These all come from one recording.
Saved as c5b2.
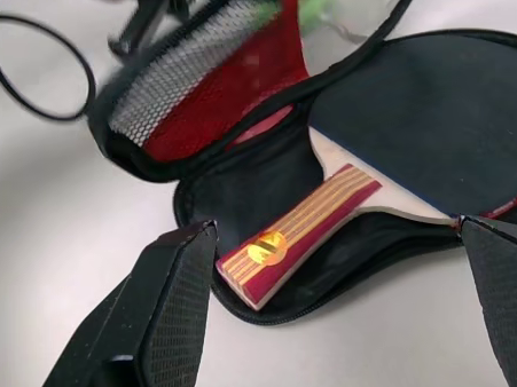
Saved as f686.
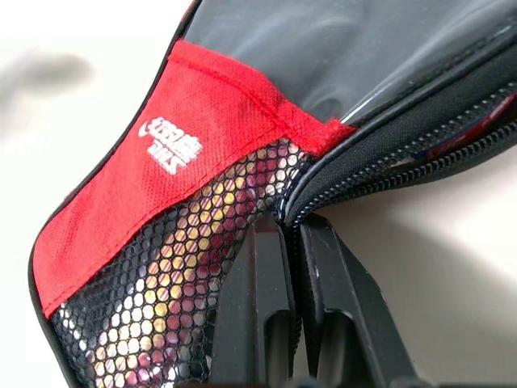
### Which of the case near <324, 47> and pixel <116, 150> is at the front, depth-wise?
the case near <324, 47>

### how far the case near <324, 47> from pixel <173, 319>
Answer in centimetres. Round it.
about 10 cm

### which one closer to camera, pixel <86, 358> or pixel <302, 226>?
pixel <302, 226>

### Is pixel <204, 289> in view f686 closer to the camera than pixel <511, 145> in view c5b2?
yes

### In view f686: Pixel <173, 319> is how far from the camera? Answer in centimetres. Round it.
about 10 cm

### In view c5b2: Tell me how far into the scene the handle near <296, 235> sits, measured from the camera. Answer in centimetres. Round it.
about 23 cm

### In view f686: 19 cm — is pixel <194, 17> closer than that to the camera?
yes

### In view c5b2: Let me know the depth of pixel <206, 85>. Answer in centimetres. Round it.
about 24 cm

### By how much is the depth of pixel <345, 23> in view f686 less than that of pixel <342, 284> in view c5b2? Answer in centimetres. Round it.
12 cm

